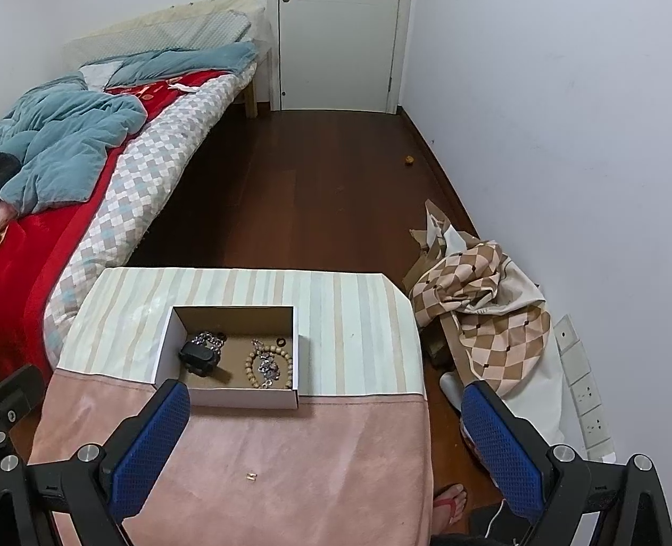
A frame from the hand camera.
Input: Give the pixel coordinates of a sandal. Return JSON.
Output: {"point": [450, 502]}
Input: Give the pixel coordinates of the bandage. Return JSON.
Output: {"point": null}
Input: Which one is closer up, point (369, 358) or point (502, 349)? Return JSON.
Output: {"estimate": "point (369, 358)"}
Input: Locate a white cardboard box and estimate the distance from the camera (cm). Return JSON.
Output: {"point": [226, 398], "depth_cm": 36.2}
